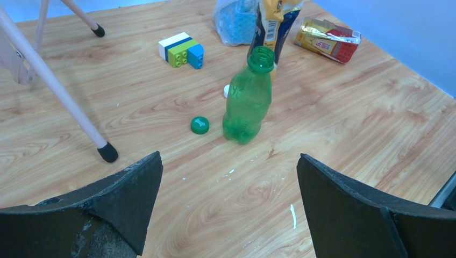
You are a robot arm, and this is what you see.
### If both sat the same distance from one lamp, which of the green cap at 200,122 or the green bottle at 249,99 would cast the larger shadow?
the green bottle

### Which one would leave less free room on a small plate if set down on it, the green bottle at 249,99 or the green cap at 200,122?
the green bottle

